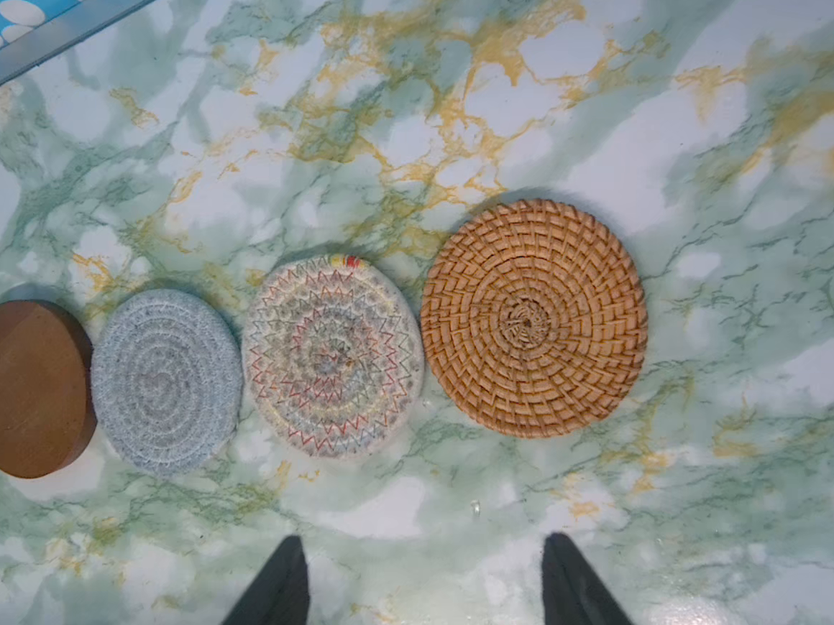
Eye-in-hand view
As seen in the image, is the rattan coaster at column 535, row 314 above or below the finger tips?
In the image, the rattan coaster at column 535, row 314 is above the finger tips.
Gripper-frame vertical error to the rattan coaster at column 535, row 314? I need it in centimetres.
Shift 2.4 centimetres down.
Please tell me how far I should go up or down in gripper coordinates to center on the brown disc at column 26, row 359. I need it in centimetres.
Move 8.4 centimetres down.
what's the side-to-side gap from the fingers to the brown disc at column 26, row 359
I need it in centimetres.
Looks like 24.3 centimetres left.
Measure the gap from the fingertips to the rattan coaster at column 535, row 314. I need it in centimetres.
15.0 centimetres from the fingertips.
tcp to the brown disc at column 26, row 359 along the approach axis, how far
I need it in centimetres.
Roughly 18.7 centimetres.
